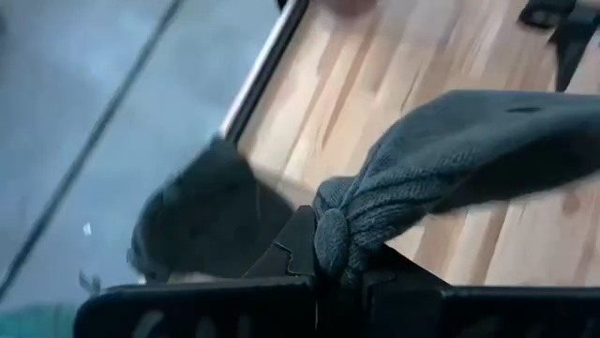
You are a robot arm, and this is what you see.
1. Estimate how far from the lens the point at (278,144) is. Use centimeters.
Close to 50.6 centimeters.
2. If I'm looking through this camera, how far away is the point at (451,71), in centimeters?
The point at (451,71) sits about 48.0 centimeters away.
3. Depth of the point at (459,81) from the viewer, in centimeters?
Close to 47.2 centimeters.
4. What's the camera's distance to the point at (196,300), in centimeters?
It's about 3.4 centimeters away.
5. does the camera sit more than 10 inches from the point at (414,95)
Yes.
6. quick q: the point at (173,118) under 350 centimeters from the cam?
Yes.
